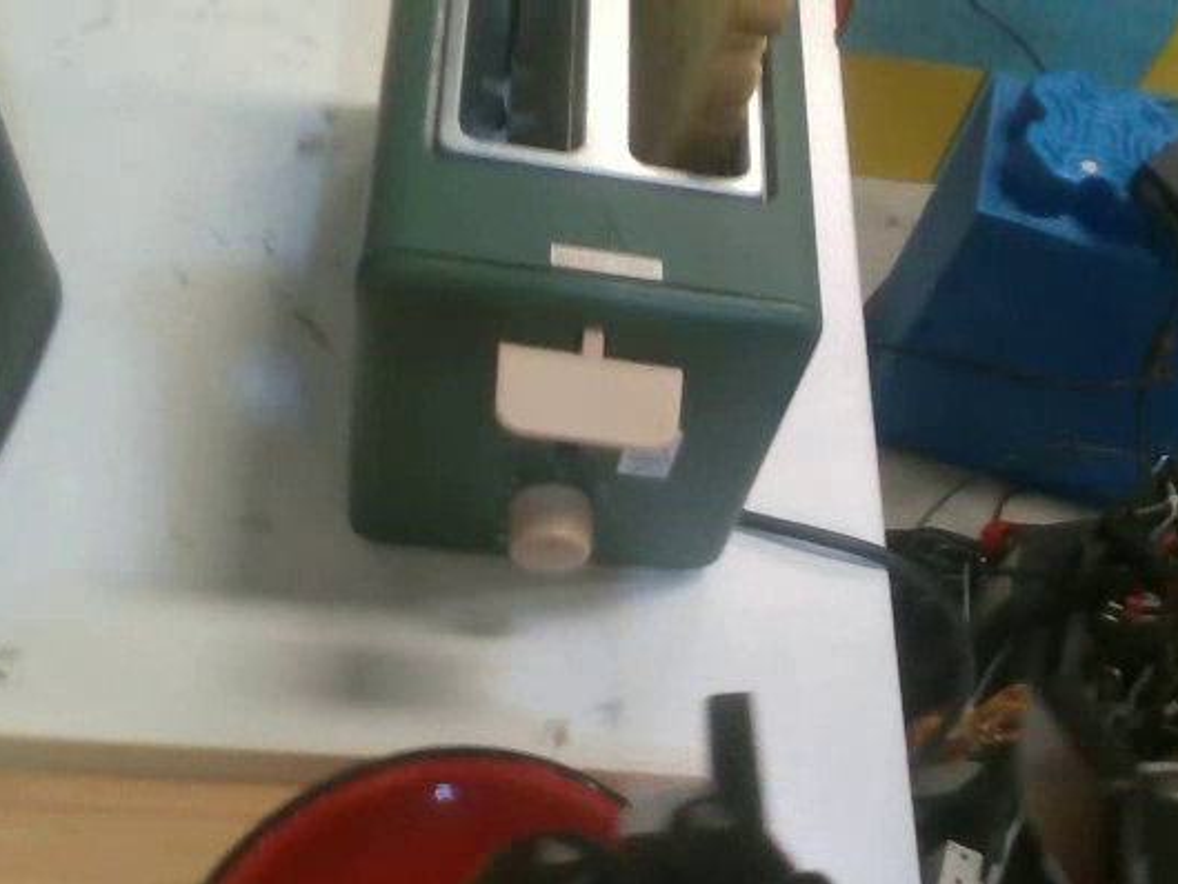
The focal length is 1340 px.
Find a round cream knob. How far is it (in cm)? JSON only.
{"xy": [550, 529], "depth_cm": 43.1}
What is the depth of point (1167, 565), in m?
0.765
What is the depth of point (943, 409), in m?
1.160
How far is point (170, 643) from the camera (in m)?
0.446
